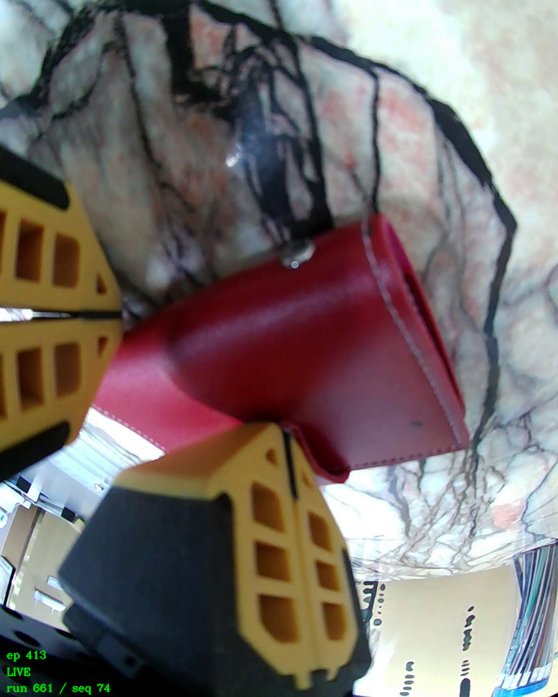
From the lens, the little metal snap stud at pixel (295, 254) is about 6 cm away.
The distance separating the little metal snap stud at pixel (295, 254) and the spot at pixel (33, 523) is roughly 324 cm.
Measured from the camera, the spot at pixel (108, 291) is 8 cm away.
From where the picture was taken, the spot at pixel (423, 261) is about 7 cm away.
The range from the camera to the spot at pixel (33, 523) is 192 cm.
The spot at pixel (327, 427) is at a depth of 9 cm.
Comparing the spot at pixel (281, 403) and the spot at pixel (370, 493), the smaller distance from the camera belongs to the spot at pixel (281, 403).
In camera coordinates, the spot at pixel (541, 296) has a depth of 7 cm.
